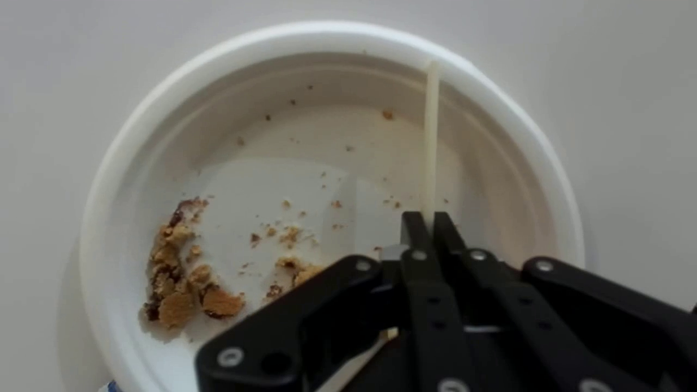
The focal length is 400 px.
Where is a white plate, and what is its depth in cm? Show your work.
Position in the image: (175, 158)
Edges: (80, 257), (525, 114)
Apparent span = √((525 - 80)² + (257 - 114)²) = 467 px
Real span ≈ 20.1 cm
Depth = focal length × real span / apparent span = 400 × 20.1 / 467 = 17.2 cm
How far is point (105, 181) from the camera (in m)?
0.17
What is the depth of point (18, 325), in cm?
20.0
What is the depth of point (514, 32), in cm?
17.6
